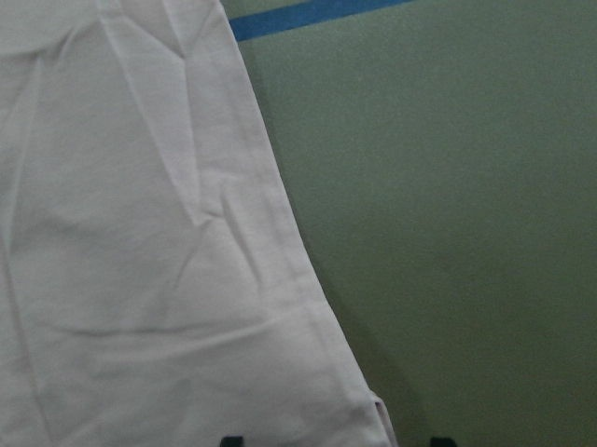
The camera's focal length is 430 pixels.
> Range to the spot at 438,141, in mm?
166 mm
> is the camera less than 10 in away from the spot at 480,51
yep
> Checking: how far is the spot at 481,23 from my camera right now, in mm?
169 mm
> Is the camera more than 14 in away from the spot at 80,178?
nope
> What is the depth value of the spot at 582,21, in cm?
16.8 cm
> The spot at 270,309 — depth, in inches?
6.3 in
